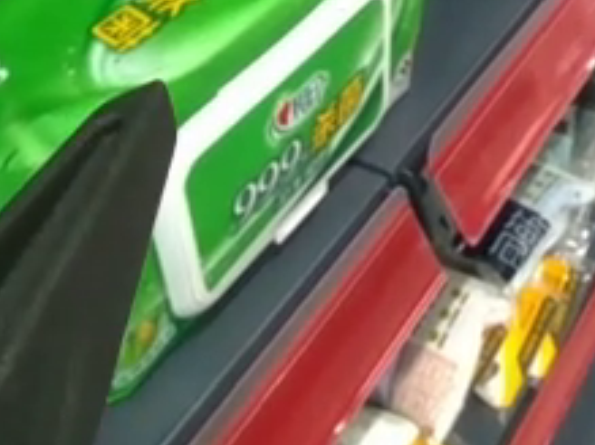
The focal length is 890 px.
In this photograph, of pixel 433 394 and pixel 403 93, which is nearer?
pixel 403 93

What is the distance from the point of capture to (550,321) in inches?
28.26

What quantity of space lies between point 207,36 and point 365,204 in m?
0.107

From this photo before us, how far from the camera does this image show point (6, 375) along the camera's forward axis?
8.7cm

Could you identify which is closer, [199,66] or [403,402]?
[199,66]

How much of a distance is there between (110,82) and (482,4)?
8.68 inches

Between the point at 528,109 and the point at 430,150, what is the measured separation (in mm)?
66

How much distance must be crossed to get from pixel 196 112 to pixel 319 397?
110 mm

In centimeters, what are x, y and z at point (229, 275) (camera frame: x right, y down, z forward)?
(-2.0, 1.6, 28.5)

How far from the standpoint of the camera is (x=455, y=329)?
0.684 metres

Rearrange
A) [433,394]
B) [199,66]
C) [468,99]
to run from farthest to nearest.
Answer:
[433,394], [468,99], [199,66]

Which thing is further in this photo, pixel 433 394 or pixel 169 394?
pixel 433 394

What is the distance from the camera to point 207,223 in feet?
0.858

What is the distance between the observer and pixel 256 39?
0.247 metres

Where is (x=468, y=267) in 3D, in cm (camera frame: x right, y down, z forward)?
(13.6, 3.6, 70.6)

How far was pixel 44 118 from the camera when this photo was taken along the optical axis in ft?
0.713

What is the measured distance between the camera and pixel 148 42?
0.238 m

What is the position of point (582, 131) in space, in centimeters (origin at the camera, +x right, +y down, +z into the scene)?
(27.4, -8.6, 83.4)

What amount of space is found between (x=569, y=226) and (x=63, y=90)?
583 mm

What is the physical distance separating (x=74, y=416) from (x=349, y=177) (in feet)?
0.786

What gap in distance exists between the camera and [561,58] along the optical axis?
1.286 feet

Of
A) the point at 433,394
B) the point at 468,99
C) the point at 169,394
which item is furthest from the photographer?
the point at 433,394

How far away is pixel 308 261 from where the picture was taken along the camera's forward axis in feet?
1.019
